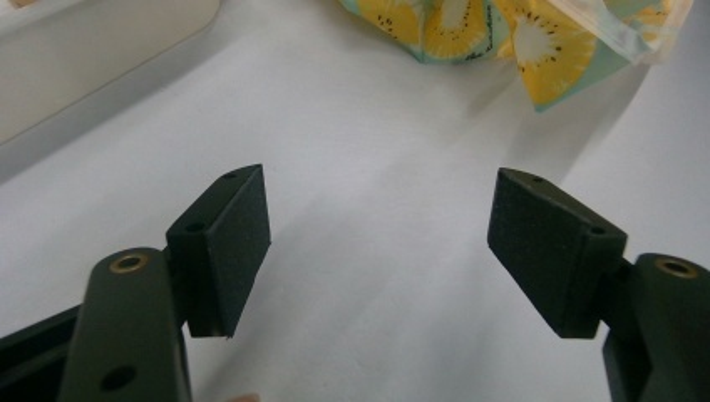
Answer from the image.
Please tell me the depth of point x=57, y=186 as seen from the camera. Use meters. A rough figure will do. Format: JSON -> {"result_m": 0.13}
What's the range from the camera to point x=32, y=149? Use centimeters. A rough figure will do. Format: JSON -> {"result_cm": 13}
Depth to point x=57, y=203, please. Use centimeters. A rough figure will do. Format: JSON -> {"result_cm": 12}
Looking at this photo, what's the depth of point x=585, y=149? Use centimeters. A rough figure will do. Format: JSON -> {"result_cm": 17}
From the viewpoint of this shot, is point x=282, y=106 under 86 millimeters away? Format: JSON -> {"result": false}
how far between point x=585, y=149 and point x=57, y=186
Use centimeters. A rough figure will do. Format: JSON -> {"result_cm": 22}
